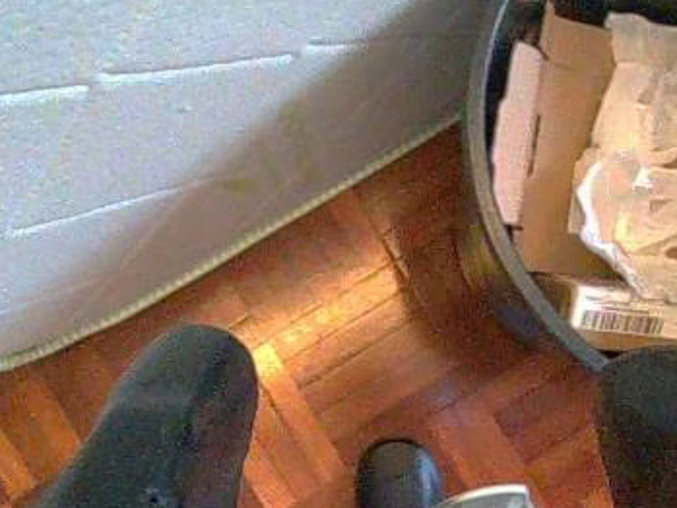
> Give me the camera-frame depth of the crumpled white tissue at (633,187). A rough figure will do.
about 48 cm
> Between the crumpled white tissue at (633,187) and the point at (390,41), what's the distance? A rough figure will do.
about 19 cm
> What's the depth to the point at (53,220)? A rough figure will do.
about 34 cm
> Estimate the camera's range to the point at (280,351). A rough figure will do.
about 62 cm
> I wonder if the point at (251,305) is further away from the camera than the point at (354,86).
yes
